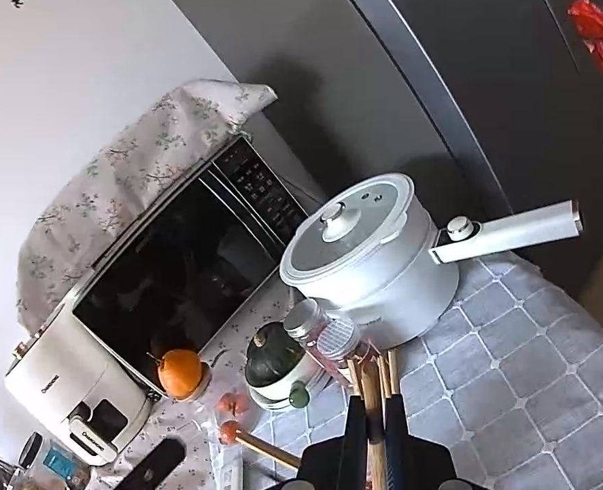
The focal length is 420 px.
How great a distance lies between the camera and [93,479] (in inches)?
28.99

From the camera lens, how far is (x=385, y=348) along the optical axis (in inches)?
23.71

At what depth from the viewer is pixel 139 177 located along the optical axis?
0.688 meters

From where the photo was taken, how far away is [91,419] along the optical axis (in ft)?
2.380

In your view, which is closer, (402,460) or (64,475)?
(402,460)

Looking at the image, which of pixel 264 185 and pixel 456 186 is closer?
pixel 456 186

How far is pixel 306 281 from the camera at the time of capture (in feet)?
1.830

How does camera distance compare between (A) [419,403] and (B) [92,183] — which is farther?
(B) [92,183]

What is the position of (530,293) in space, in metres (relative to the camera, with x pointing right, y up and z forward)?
(0.310, -0.060, 0.507)

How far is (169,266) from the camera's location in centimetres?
74.0

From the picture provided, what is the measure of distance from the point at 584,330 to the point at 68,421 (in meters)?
0.913

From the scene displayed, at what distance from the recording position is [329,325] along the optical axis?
55.3 centimetres

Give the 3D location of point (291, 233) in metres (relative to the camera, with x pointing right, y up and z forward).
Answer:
(-0.020, 0.023, 0.827)

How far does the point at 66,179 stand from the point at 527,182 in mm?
1062

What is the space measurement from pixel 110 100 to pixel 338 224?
0.762m

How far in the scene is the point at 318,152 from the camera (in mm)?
1014

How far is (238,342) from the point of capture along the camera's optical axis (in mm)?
836

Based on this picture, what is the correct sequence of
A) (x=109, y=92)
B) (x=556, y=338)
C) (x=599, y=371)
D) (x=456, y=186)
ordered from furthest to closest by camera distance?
(x=109, y=92) → (x=456, y=186) → (x=556, y=338) → (x=599, y=371)

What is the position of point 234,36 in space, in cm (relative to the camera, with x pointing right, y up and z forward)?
(-17.2, 48.6, 88.4)

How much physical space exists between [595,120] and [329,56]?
0.602 metres

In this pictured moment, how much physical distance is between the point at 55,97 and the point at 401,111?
0.876 metres

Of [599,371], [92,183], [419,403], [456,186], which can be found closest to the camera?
[599,371]

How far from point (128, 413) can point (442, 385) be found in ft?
2.100
